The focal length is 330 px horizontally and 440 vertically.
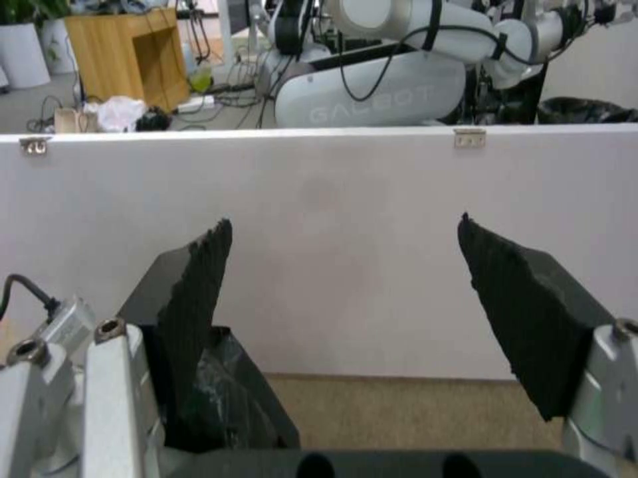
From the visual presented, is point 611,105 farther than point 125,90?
No

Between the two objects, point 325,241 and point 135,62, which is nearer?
point 325,241

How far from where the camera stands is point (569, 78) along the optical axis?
1.535m

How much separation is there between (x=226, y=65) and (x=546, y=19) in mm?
2792

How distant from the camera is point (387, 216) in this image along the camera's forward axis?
54.8cm

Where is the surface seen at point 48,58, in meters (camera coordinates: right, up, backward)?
(-2.642, 1.341, -3.142)

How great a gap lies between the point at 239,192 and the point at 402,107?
0.514 m

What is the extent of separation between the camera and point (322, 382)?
709 millimetres

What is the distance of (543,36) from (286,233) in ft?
2.108

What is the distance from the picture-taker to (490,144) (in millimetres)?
492

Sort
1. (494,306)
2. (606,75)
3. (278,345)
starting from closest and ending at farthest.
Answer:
(494,306), (278,345), (606,75)

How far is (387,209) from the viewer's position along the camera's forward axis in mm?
542

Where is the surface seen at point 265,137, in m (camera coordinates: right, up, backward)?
(-0.085, 0.121, -0.506)

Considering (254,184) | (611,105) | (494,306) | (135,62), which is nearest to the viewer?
(494,306)

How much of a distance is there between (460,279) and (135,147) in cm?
58.5

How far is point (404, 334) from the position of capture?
0.644m

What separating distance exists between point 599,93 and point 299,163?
153.3 cm

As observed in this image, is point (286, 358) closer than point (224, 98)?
Yes

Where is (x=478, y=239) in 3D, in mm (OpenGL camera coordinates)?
(56, 0, -114)

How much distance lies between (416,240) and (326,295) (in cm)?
18.2

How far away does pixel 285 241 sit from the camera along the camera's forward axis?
576mm

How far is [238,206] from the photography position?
55.4cm

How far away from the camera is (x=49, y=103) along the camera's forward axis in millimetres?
2510
